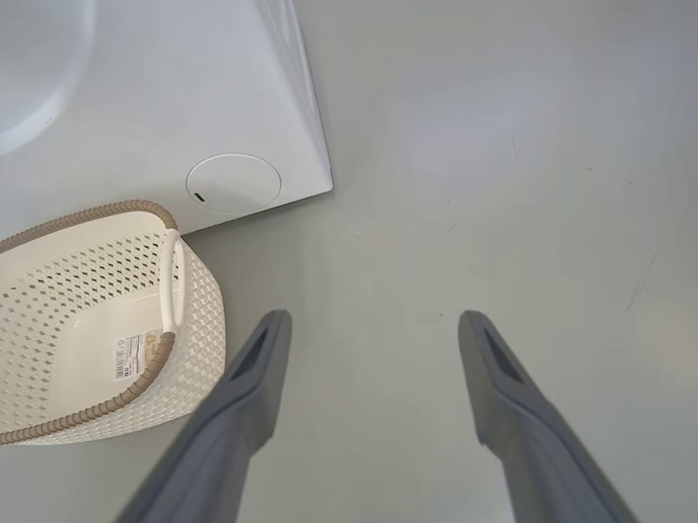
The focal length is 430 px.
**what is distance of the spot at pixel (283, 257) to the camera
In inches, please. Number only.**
19.7

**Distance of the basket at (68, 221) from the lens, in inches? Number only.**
17.4

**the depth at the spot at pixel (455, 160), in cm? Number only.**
49.6

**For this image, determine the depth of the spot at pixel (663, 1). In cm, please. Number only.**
52.4

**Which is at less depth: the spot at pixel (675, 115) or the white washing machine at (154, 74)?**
white washing machine at (154, 74)

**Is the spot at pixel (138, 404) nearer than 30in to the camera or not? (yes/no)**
yes

